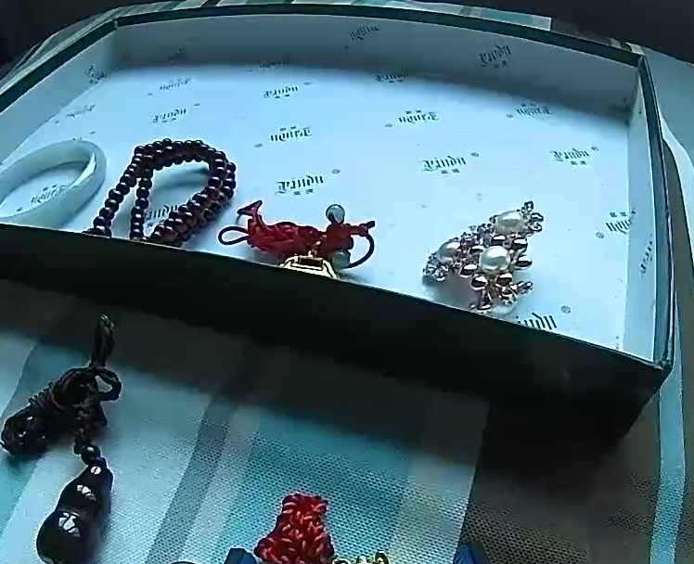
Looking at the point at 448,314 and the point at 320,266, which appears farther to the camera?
the point at 320,266

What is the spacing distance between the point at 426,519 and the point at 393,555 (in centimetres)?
1.2

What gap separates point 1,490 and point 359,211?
0.518 feet

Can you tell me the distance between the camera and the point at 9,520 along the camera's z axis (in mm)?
134

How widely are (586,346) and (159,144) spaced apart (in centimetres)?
19.2

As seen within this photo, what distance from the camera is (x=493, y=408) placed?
0.491 ft

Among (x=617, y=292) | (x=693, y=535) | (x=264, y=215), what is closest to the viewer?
(x=693, y=535)

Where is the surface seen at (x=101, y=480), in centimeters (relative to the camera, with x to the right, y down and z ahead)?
(-6.6, 5.0, 13.4)

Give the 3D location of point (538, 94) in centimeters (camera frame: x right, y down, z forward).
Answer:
(9.9, -10.5, 28.0)

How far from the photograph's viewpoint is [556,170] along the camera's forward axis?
9.11 inches

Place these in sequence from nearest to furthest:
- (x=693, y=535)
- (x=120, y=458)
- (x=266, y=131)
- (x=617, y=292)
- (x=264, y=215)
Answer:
(x=693, y=535)
(x=120, y=458)
(x=617, y=292)
(x=264, y=215)
(x=266, y=131)

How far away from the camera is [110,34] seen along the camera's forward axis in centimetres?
34.7

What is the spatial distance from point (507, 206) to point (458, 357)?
0.304 feet

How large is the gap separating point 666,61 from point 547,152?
10.16 inches

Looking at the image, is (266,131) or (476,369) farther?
(266,131)

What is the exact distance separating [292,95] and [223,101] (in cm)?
3.7

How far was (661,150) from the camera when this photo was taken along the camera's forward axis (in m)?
0.18

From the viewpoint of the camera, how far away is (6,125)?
285 mm

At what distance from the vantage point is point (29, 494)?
14.0cm

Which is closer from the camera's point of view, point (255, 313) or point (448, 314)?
point (448, 314)

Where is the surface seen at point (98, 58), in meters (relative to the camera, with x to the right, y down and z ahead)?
(-0.165, -0.162, 0.344)

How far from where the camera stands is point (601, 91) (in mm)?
268

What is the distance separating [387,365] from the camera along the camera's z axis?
15.8cm
